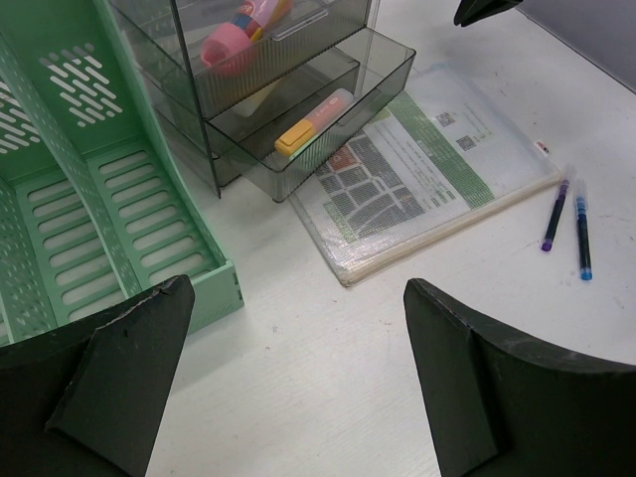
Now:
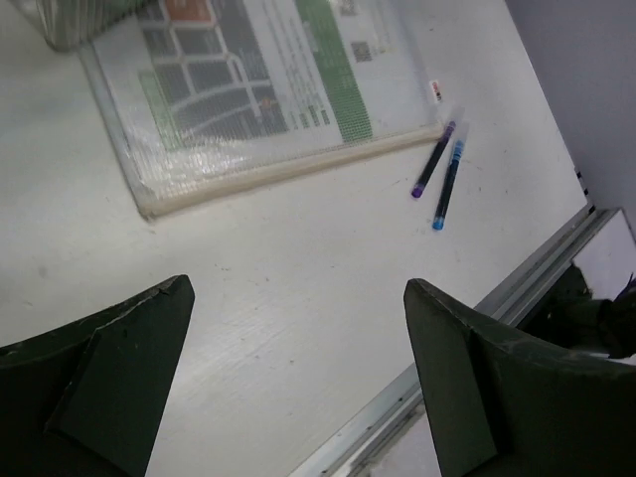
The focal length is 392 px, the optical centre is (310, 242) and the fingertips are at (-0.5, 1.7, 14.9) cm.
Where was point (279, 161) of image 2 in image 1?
[424, 232]
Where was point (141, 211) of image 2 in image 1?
[342, 282]
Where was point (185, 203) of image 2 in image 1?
[368, 271]
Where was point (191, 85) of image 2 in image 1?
[355, 202]
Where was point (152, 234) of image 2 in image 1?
[349, 295]
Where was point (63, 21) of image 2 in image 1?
[280, 186]
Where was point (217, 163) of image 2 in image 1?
[381, 243]
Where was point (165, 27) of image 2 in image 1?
[332, 175]
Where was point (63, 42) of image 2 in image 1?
[280, 196]
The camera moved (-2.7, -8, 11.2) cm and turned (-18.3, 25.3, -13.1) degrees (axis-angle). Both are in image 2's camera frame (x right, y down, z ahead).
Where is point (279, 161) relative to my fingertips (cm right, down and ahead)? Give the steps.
In image 1: (424, 232)
Lens distortion: small
Without the rotation = (424, 232) rotated by (18.3, -25.3, 13.1) degrees = (263, 110)
Parallax in y = 110 − 161 = -51 px
Pixels from centre = 110 − 242 = -132 px
Depth = (focal length × move down − pixels from centre × move ahead) / parallax = (392 × (-8) − (-132) × 11.2) / (-51) = (-3136 − (-1478.4)) / (-51) = -1657.6 / (-51) = 32.5 cm
Right of the camera = (x − centre x) × depth / focal length = (279 − 310) × 32.5 / 392 = -2.6 cm
Down from the camera = (y − centre y) × depth / focal length = (161 − 242) × 32.5 / 392 = -6.7 cm
Offset = (right, down, depth) − fingertips = (-2.6, -6.7, 32.5) − (-0.5, 1.7, 14.9) = (-2.1, -8.4, 17.6) cm
Would the fingertips close on that exact spot? no
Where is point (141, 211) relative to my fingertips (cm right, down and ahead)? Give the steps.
In image 1: (342, 282)
Lens distortion: small
Without the rotation = (342, 282) rotated by (18.3, -25.3, 13.1) degrees = (166, 138)
Parallax in y = 138 − 211 = -73 px
Pixels from centre = 138 − 242 = -104 px
Depth = (focal length × move down − pixels from centre × move ahead) / parallax = (392 × (-8) − (-104) × 11.2) / (-73) = (-3136 − (-1164.8)) / (-73) = -1971.2 / (-73) = 27.0 cm
Right of the camera = (x − centre x) × depth / focal length = (141 − 310) × 27.0 / 392 = -11.6 cm
Down from the camera = (y − centre y) × depth / focal length = (211 − 242) × 27.0 / 392 = -2.1 cm
Offset = (right, down, depth) − fingertips = (-11.6, -2.1, 27.0) − (-0.5, 1.7, 14.9) = (-11.1, -3.8, 12.1) cm
Would the fingertips close on that exact spot? no
